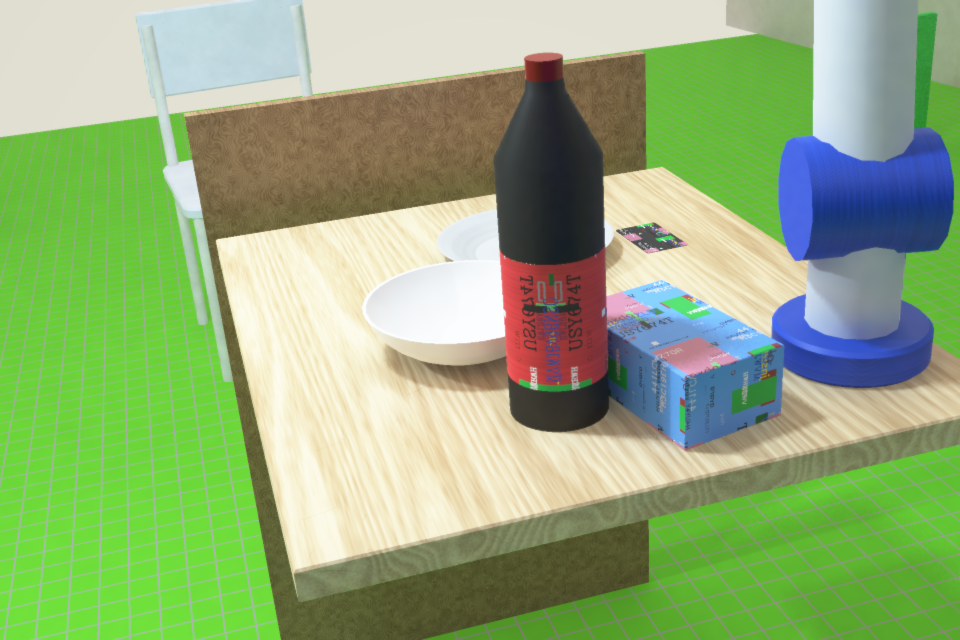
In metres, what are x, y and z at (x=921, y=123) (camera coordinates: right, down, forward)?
(1.614, -0.719, 4.131)

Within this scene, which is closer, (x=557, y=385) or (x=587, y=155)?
(x=587, y=155)

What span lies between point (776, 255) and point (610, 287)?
8.00 inches

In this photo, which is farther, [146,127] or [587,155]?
[146,127]

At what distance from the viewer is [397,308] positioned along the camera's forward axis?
1161 millimetres

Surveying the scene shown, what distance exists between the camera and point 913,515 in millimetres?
2134

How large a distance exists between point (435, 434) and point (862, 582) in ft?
4.167

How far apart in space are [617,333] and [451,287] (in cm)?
26.8

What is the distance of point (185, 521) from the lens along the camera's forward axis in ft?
7.489

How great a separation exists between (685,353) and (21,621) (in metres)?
1.569

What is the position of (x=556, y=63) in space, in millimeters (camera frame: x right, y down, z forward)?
(58, -196, 864)

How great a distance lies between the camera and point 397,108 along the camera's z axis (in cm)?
154.0

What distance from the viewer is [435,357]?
1.044 m

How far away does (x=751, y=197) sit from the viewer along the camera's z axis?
12.353 ft

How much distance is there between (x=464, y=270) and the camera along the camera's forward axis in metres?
1.198

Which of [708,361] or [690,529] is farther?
[690,529]

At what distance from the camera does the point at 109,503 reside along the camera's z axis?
7.748 feet
